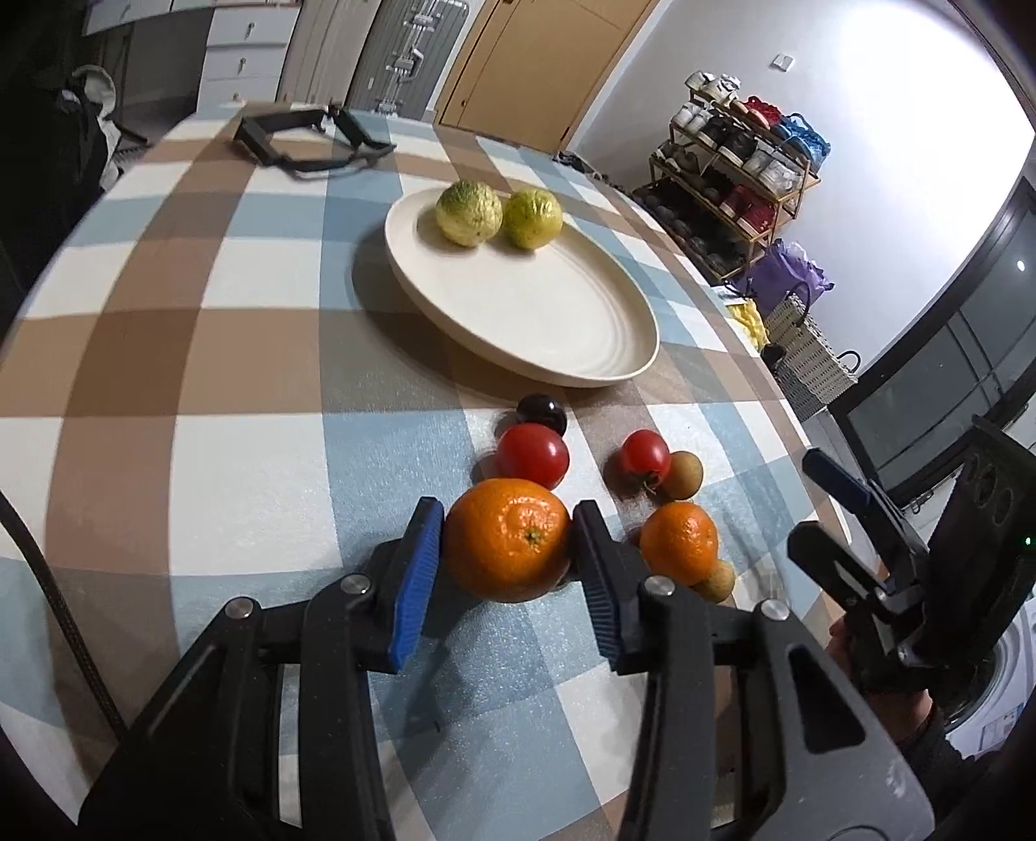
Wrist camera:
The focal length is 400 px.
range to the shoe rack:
117.7 cm
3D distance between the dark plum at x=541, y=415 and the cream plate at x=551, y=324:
9.7 cm
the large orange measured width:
3.6 cm
